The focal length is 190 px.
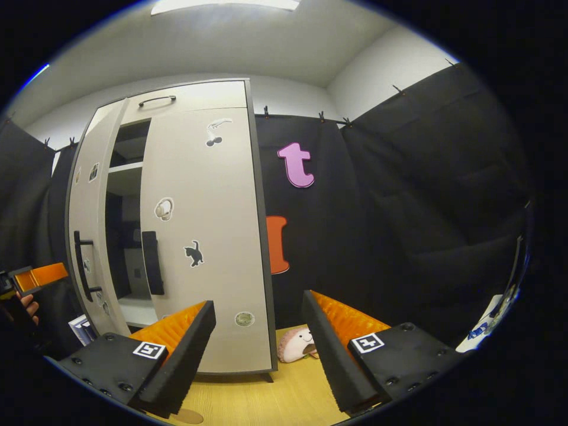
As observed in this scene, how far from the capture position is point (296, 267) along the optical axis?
976 millimetres

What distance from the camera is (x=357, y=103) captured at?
67.61 inches

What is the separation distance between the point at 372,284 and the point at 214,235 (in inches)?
41.20

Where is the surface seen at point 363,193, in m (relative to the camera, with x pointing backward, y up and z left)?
(-1.116, 0.136, -0.505)

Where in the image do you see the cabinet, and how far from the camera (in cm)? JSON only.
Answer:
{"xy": [192, 94], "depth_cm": 43.3}

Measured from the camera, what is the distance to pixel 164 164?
359 millimetres

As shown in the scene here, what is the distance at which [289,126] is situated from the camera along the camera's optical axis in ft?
3.659

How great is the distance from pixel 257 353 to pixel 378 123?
137.7cm

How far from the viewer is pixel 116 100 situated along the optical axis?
0.354 m

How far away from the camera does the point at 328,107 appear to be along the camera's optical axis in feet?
6.658

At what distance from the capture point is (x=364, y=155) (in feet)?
3.649

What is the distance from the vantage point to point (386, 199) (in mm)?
985

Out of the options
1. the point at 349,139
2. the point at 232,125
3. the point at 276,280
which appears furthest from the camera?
the point at 349,139

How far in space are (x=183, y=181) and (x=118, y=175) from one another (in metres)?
0.274

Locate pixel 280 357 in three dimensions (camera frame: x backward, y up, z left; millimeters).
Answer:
(-562, -665, -22)

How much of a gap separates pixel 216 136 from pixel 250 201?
201 mm

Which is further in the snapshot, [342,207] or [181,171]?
[342,207]

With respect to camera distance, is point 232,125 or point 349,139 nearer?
point 232,125
